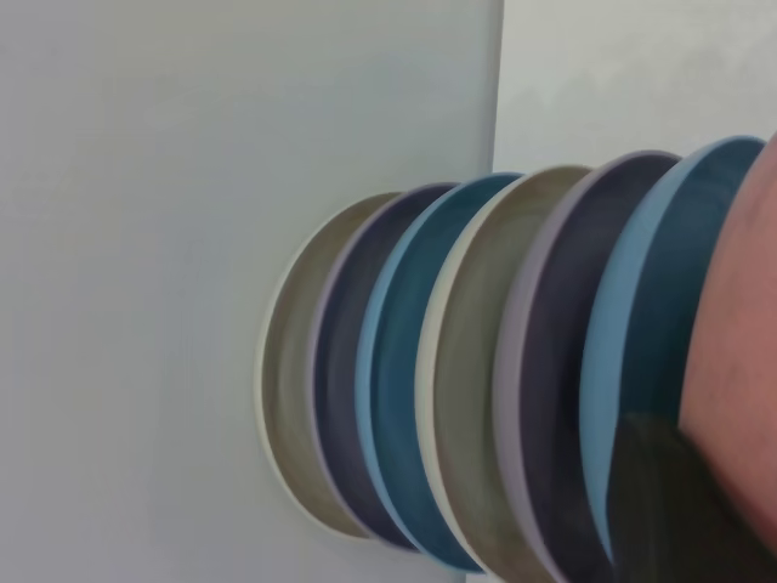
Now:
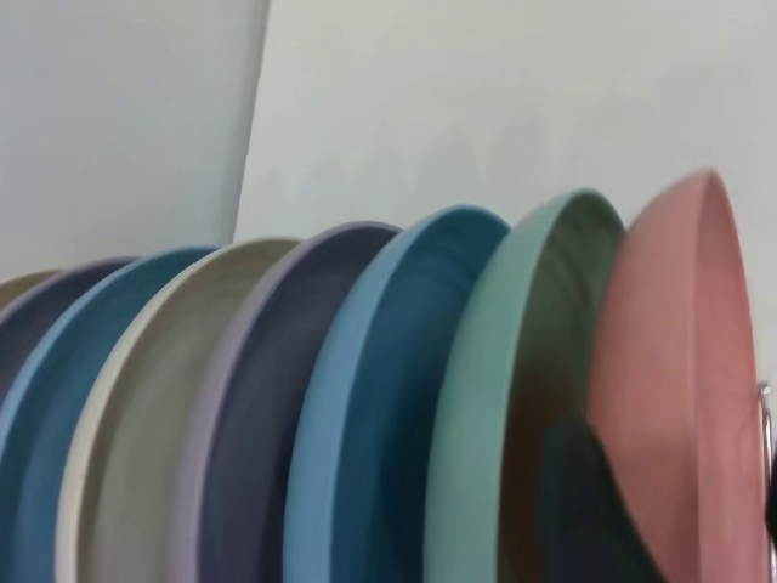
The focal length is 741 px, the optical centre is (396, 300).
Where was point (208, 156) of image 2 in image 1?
[467, 105]
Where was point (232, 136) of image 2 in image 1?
[486, 84]
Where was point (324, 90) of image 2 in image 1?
[566, 25]
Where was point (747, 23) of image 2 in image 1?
out of view
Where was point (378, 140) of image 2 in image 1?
[623, 63]
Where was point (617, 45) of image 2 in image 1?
out of view
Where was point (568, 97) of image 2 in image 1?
out of view
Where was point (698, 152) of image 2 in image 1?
out of view
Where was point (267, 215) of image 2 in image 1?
[526, 150]
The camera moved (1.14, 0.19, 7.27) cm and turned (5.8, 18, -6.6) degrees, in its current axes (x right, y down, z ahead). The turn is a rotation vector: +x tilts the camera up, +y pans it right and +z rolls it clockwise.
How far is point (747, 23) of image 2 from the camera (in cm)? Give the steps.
In image 1: out of view, so can't triangulate
Depth by eye ~ 35.4 cm
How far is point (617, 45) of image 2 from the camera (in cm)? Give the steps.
In image 1: out of view, so can't triangulate
Depth by eye ~ 37.9 cm
